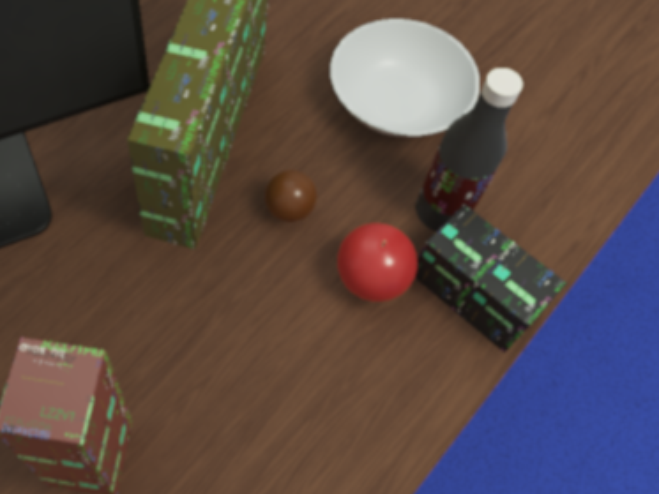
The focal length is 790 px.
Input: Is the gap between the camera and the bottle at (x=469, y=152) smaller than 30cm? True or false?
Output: False
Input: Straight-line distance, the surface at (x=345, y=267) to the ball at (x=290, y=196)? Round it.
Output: That's roughly 10cm.
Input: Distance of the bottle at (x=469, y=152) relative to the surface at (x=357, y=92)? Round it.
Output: Just about 24cm.
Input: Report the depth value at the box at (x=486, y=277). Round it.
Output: The depth is 80cm.
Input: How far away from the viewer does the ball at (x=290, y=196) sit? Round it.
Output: 84cm from the camera.
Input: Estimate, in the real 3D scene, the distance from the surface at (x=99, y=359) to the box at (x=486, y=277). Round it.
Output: approx 39cm
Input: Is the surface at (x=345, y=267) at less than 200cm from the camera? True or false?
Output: True
